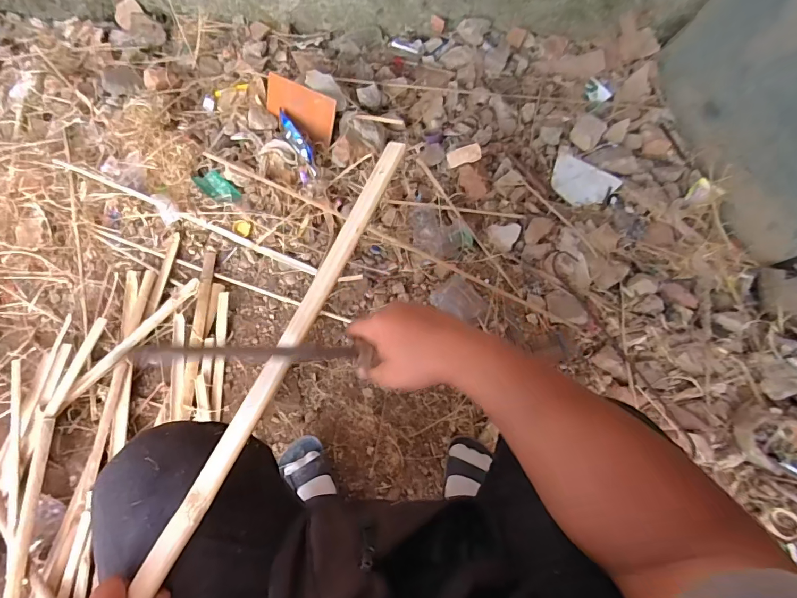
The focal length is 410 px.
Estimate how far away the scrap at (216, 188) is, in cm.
98.2
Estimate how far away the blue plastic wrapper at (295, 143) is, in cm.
98.9
